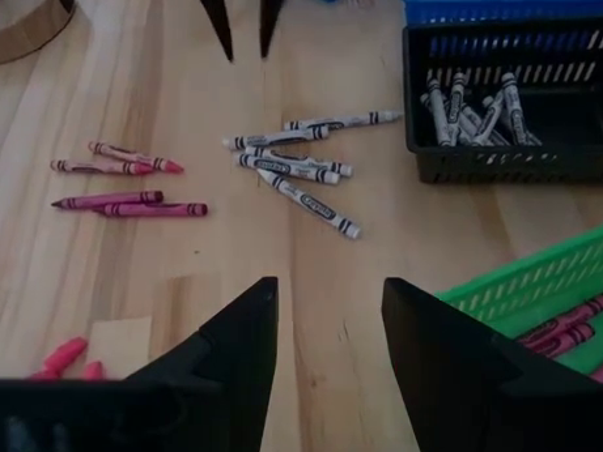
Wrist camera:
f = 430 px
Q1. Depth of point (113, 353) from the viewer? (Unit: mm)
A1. 262 millimeters

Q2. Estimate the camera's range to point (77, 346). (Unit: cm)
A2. 26.3 centimeters

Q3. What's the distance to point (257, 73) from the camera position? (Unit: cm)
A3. 37.1 centimeters

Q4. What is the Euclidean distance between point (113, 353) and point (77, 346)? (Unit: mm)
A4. 23 millimeters

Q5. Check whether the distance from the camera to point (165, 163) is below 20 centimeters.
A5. no

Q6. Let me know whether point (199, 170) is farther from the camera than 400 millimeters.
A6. no

